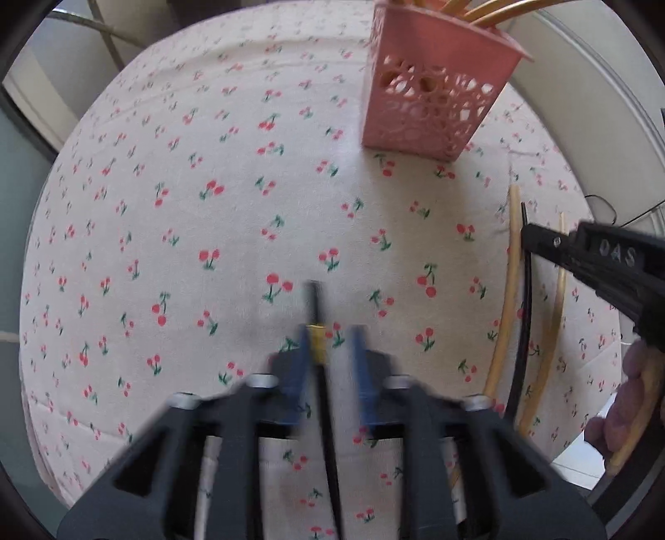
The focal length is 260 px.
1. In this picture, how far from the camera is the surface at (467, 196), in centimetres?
Approx. 15.0cm.
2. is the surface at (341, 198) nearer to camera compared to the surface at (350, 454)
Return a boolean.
False
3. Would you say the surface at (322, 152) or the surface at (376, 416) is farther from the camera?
The surface at (322, 152).
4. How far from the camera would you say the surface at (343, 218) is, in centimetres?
Approx. 14.1cm.
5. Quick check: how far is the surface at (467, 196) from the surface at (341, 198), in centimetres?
Approx. 8.6cm.
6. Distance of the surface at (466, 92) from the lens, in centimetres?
Approx. 9.5cm.
